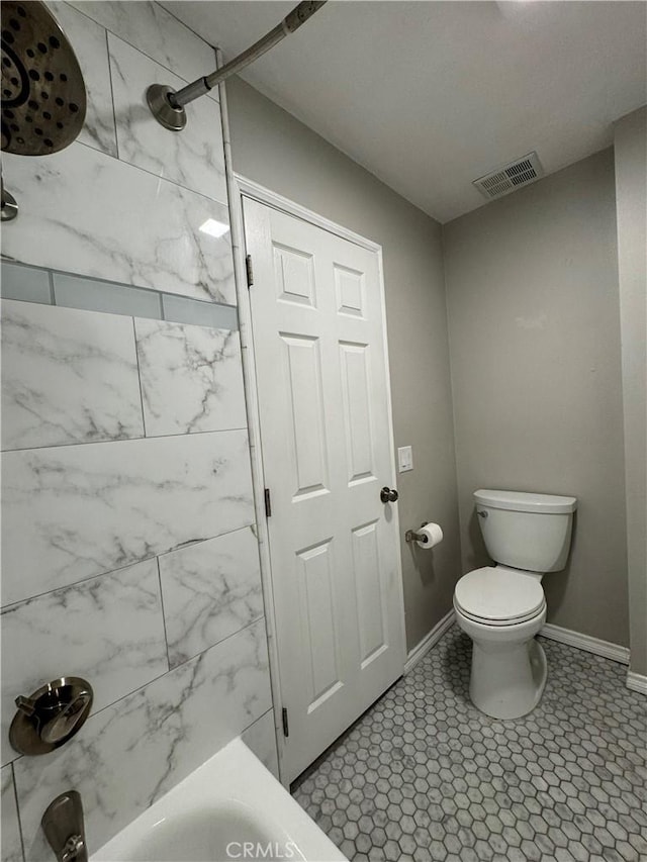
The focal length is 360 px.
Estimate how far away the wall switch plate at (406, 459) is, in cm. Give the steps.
Endpoints: (404, 446), (406, 472)
Actual size ≈ 13.2 cm
Apparent size = √((406 − 404)² + (472 − 446)²) = 26 px
Depth = focal length × actual size / apparent size = 360 × 13.2 / 26 = 182.8 cm
